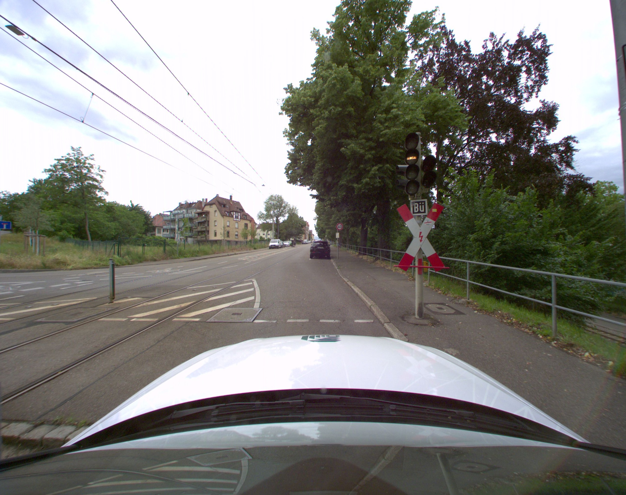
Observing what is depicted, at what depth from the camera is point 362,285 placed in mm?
7464

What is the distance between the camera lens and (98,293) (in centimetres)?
706

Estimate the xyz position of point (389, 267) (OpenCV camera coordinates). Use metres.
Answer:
(3.68, 1.08, 11.94)

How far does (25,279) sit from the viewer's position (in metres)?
9.04

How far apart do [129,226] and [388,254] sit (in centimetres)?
6581

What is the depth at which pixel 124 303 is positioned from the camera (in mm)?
5699

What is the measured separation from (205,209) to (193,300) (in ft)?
247

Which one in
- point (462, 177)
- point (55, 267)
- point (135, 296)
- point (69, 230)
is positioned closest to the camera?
point (135, 296)

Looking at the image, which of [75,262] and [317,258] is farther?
[317,258]

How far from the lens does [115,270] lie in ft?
40.5

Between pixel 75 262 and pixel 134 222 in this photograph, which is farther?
pixel 134 222

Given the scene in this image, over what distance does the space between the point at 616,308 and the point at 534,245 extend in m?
44.4

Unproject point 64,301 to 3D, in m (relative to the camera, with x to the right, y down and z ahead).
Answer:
(-6.49, 1.41, 6.02)

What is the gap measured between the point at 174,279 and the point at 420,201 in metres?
13.9

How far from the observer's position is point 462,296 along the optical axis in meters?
5.68

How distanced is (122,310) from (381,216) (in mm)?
12680

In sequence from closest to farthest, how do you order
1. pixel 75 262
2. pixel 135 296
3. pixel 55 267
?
pixel 135 296
pixel 55 267
pixel 75 262

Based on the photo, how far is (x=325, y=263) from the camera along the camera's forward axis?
16.4 metres

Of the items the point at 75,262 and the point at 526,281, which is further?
the point at 75,262

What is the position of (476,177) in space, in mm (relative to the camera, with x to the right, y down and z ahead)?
(4950, -2101, 7302)

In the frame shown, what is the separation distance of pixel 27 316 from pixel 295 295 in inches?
227

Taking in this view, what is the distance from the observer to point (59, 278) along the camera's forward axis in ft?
30.7

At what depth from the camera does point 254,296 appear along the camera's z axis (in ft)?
21.2
